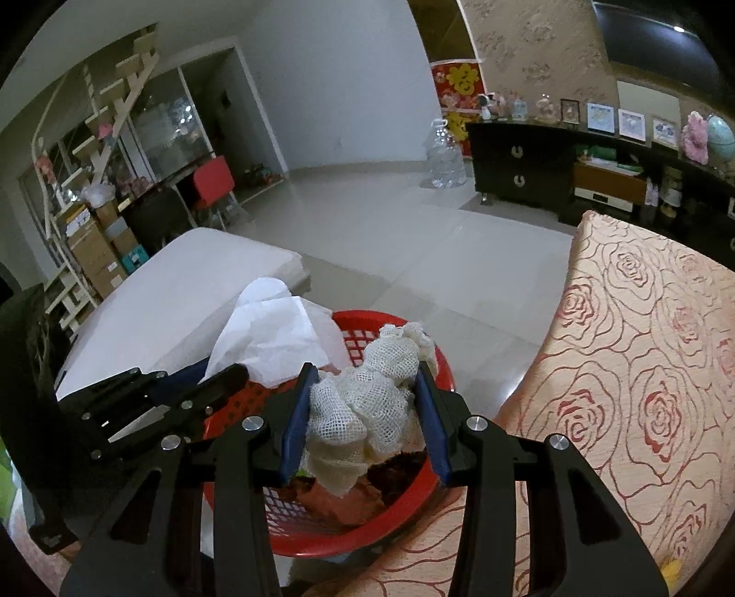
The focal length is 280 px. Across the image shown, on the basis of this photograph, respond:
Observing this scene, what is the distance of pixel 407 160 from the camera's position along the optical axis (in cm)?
197.4

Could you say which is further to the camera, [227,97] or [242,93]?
[227,97]

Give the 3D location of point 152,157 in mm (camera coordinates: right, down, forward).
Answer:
(-2320, -1584, 2140)

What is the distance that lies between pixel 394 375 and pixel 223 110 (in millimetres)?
4874

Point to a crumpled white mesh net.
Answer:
(368, 400)

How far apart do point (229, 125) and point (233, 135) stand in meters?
0.191

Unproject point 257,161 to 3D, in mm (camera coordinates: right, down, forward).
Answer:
(-1563, -2050, 3575)

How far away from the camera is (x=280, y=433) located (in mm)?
72

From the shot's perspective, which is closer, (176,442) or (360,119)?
(176,442)

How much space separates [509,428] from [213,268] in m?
0.580

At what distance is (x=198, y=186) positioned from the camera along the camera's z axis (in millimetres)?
1748

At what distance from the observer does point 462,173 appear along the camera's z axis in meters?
1.541

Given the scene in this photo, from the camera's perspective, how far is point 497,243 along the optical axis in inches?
41.17

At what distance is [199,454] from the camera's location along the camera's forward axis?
0.061 meters

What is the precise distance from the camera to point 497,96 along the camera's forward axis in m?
0.947

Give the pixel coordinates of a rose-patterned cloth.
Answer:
(643, 391)

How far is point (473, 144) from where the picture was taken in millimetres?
1102

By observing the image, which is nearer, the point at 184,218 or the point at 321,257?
the point at 321,257

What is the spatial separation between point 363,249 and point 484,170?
70.5cm
